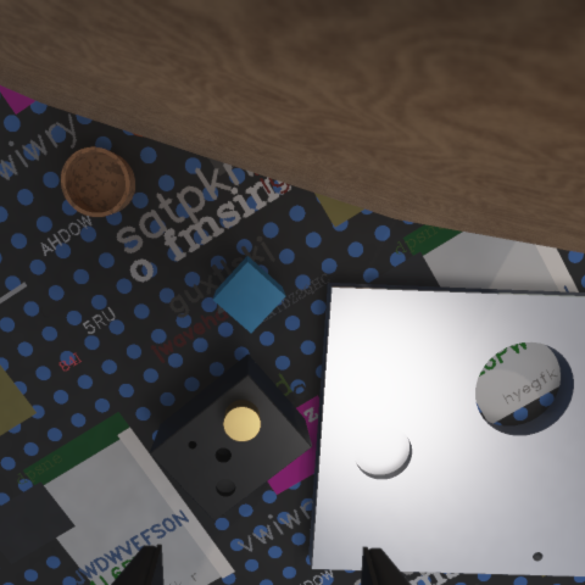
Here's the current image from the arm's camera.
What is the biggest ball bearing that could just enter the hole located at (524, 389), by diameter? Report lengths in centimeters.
approx. 5.1 cm
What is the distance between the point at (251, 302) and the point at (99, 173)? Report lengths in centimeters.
approx. 9.8 cm
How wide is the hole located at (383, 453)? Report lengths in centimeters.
approx. 3.1 cm
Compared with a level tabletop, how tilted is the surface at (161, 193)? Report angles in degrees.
approx. 0°
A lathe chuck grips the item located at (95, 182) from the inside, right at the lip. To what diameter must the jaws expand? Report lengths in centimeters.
approx. 2.8 cm
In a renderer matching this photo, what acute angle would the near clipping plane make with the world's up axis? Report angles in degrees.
approx. 78°
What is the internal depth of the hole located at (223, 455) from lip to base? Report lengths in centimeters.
approx. 0.7 cm
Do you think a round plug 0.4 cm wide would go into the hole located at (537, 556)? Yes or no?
yes
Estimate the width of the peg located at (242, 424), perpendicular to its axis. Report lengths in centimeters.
approx. 1.7 cm
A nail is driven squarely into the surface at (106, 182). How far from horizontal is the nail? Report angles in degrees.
approx. 90°
